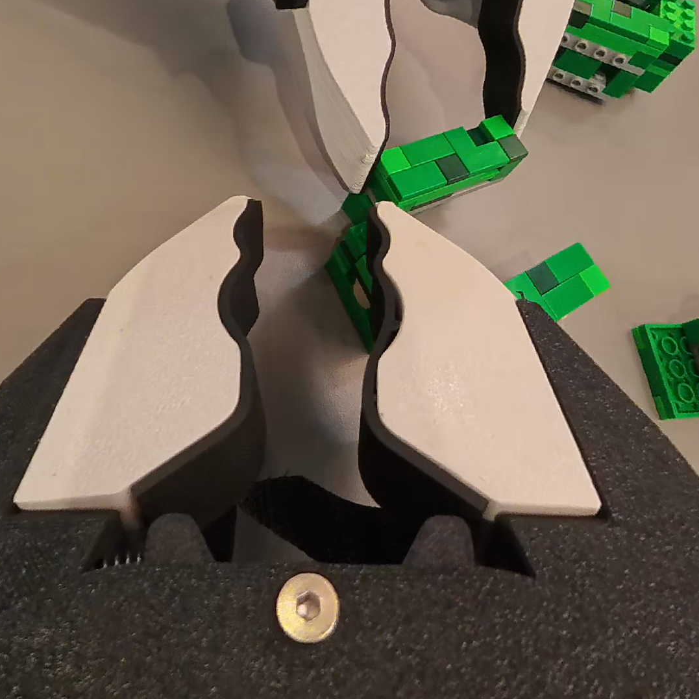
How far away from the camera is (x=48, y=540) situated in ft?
0.202

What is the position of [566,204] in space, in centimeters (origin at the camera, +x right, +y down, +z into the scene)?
(8.6, -6.0, 20.5)

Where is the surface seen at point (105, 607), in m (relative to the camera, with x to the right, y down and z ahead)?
(-0.023, 0.023, 0.053)

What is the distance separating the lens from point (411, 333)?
0.088 m

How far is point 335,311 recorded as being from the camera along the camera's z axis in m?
0.164

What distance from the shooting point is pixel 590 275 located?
15.6 cm

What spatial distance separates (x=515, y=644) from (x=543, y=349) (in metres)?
0.046

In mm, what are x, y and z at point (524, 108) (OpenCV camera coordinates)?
(54, -75, 152)

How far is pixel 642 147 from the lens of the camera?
228 millimetres

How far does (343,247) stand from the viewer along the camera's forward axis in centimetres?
15.5

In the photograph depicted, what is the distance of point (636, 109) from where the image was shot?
23.3 centimetres

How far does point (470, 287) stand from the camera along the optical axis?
0.097 meters

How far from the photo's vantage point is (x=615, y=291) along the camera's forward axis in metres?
0.202
